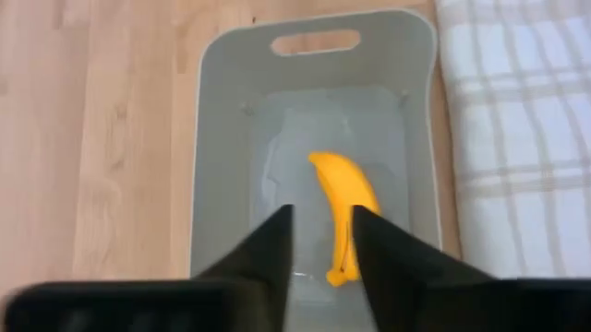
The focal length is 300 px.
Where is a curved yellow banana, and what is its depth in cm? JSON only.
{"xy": [345, 184], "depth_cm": 19.9}
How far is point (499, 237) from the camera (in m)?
0.189
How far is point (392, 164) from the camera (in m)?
0.227
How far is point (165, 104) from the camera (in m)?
0.277
